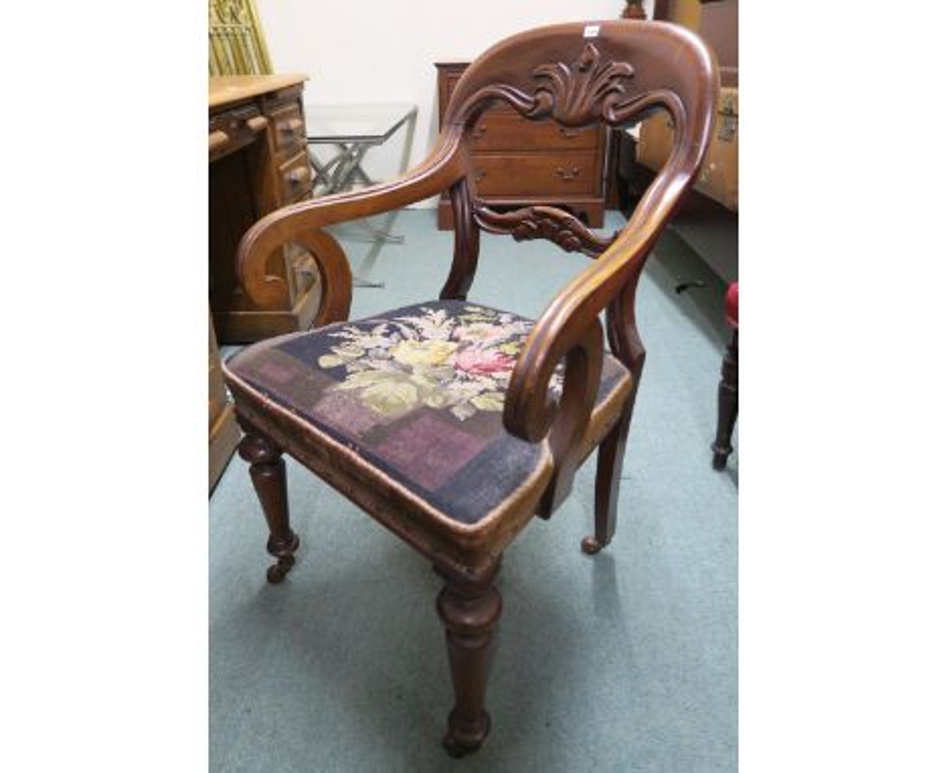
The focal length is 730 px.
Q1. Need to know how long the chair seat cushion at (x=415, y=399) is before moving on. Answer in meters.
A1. approximately 0.530 meters

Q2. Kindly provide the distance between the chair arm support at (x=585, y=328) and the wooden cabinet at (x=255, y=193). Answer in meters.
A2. approximately 1.546 meters

